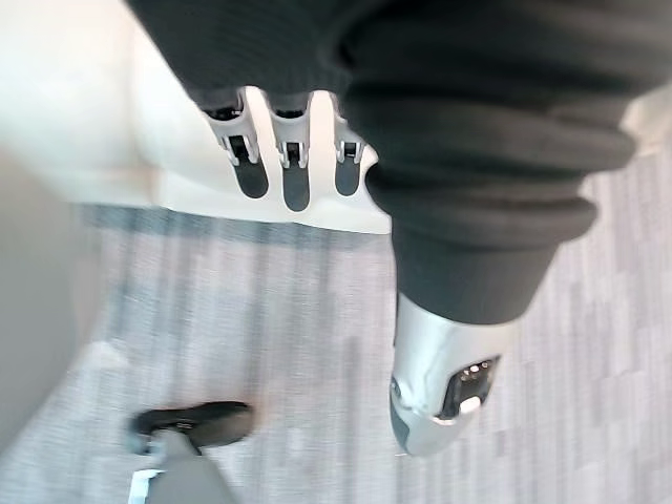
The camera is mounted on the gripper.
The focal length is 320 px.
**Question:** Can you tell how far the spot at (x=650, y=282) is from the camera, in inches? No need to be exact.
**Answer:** approx. 45 in

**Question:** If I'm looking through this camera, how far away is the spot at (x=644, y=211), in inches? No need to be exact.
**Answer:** approx. 46 in

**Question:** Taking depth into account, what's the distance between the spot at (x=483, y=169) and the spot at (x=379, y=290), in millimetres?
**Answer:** approx. 640 mm

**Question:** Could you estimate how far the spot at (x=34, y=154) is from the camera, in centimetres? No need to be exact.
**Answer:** approx. 25 cm

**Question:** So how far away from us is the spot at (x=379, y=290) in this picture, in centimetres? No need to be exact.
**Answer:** approx. 68 cm

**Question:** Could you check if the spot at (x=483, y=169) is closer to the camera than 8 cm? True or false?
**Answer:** true

